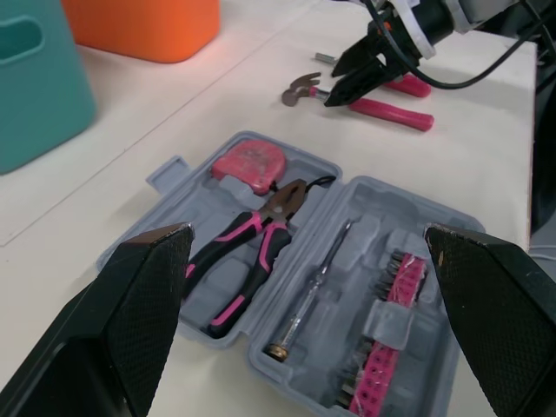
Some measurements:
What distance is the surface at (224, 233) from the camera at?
27.4 cm from the camera.
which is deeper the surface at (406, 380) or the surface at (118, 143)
Looks like the surface at (118, 143).
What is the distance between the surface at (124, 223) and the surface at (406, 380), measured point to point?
It's about 25.0 cm.
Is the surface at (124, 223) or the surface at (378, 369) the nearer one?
The surface at (378, 369), I think.
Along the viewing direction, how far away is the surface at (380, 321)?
Close to 23.0 cm.
